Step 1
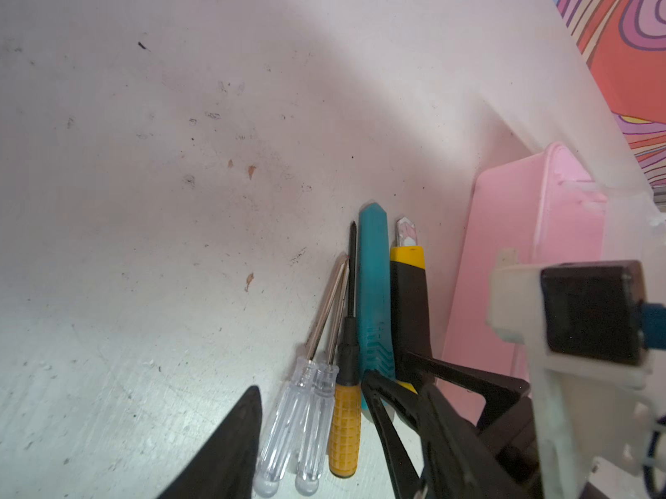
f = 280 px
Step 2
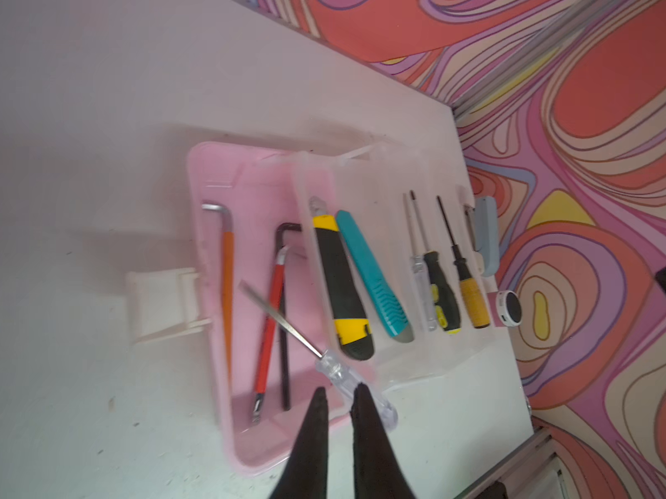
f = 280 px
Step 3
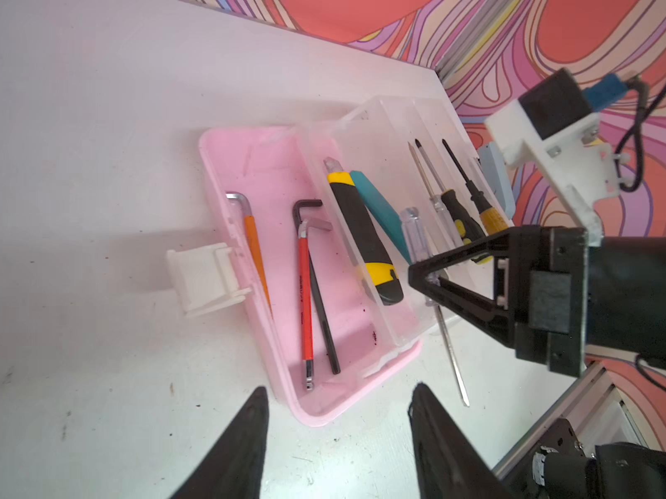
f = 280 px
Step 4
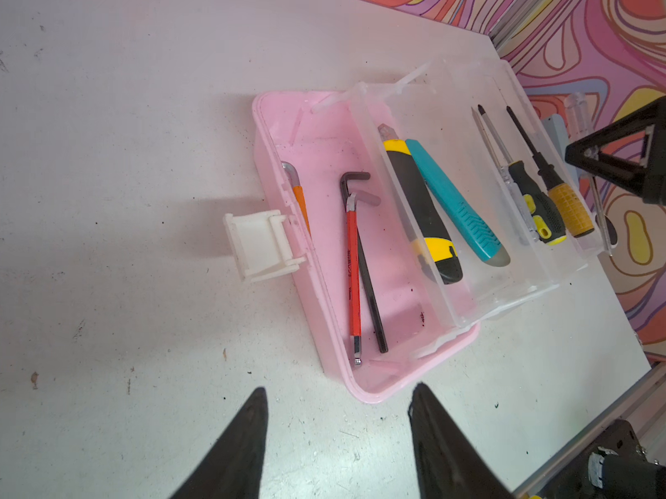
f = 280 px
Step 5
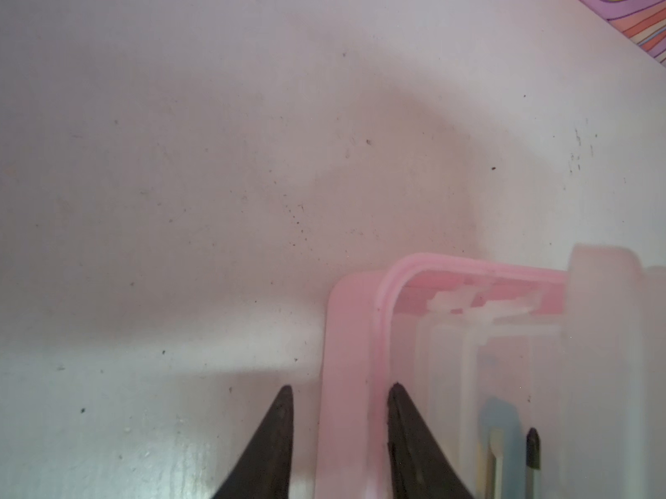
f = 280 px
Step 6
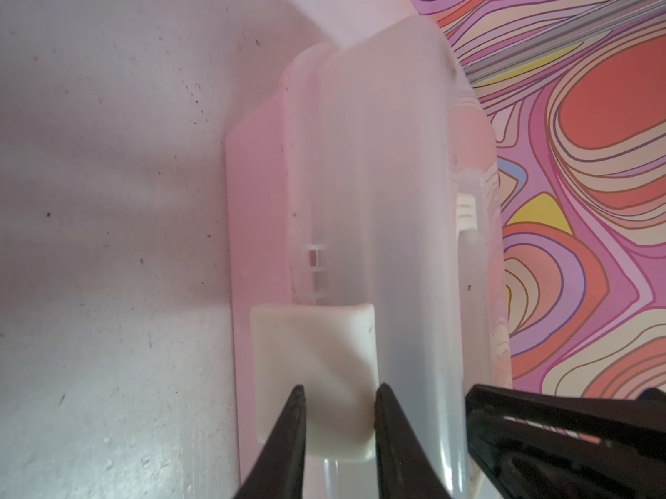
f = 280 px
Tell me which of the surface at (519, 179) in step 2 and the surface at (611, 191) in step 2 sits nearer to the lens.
the surface at (611, 191) in step 2
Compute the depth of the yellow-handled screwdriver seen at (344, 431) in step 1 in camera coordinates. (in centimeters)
roughly 18.7 centimeters
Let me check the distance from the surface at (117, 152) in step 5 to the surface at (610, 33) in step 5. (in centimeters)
roughly 53.4 centimeters
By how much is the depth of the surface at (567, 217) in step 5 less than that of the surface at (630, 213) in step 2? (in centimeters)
20.4 centimeters
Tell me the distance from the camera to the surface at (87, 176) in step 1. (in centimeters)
roughly 13.7 centimeters
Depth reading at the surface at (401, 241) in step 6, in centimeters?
roughly 10.6 centimeters
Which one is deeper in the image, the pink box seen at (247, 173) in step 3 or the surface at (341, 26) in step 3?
the surface at (341, 26) in step 3
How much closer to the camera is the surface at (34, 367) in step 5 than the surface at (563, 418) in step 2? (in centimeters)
44.1 centimeters
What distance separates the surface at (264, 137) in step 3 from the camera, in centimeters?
roughly 30.8 centimeters
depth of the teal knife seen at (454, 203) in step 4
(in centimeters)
roughly 28.1 centimeters
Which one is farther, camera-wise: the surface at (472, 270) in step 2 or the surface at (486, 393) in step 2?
the surface at (486, 393) in step 2
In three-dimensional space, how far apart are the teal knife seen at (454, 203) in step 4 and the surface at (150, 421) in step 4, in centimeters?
roughly 31.6 centimeters
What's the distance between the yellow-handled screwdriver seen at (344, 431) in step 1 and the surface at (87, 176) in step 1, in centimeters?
roughly 20.0 centimeters
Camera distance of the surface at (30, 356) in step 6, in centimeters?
roughly 10.9 centimeters
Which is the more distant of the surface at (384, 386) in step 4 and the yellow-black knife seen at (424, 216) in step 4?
the yellow-black knife seen at (424, 216) in step 4
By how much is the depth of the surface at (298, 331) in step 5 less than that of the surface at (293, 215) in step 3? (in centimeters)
19.4 centimeters
